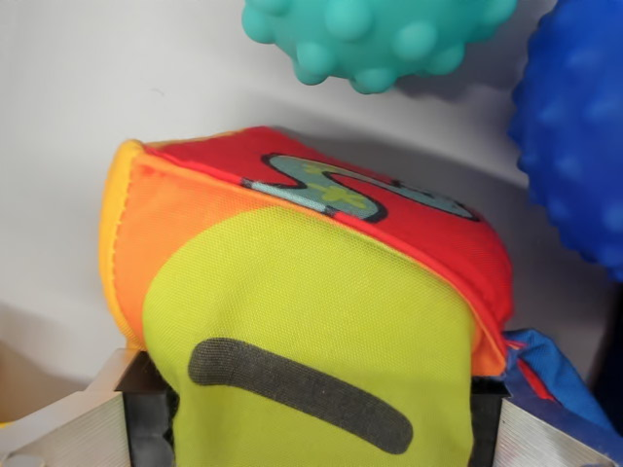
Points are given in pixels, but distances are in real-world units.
Straight-line distance, point x=446, y=409 to point x=243, y=195: 5.4 cm.
The distance between the lens and point x=327, y=311 is 8.7 cm.
Of point x=513, y=98 and point x=563, y=181, the shallower in depth is point x=563, y=181.
The camera is separated from point x=243, y=195 by 8.6 cm.
A straight line from point x=319, y=258 to point x=513, y=98 would be 7.1 cm long.
